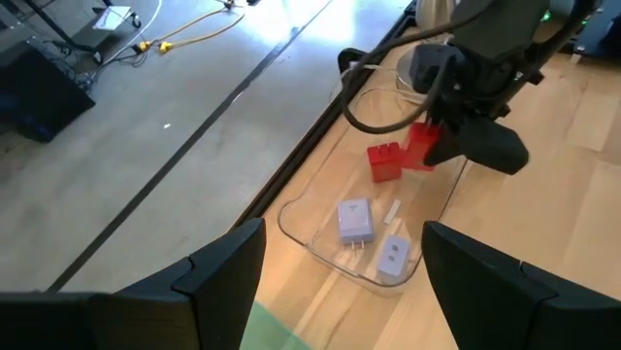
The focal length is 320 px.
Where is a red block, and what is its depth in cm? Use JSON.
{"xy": [384, 154], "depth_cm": 44.6}
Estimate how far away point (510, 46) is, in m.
0.237
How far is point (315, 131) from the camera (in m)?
0.560
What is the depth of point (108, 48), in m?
2.810
